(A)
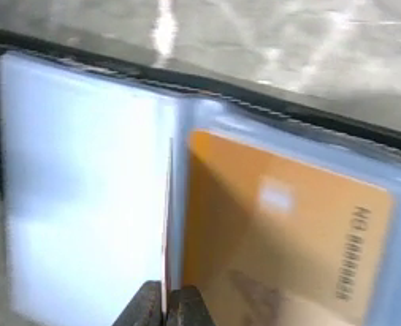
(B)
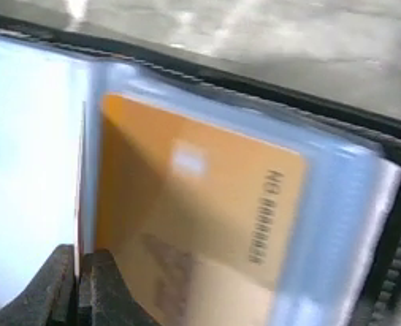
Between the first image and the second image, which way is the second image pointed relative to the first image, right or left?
right
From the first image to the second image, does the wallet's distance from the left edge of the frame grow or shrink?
shrink
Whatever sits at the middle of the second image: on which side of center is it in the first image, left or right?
right
